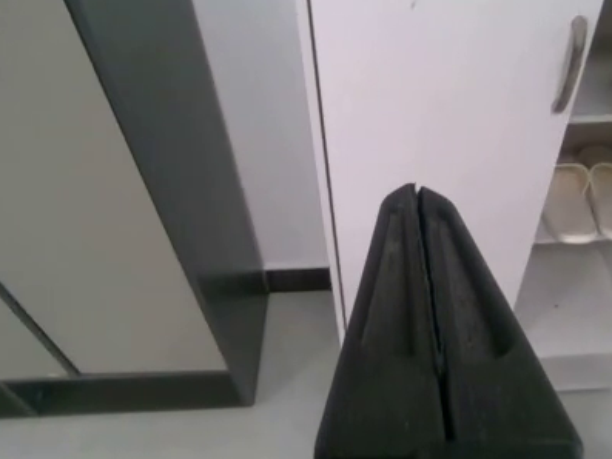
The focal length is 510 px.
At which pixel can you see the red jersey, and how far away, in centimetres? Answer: I can't answer that: there isn't a red jersey in the photo.
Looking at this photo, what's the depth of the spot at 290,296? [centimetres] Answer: 113.4 centimeters.
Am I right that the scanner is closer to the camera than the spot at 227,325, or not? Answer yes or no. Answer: I don't see the scanner anywhere in the frame.
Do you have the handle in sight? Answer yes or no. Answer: Yes.
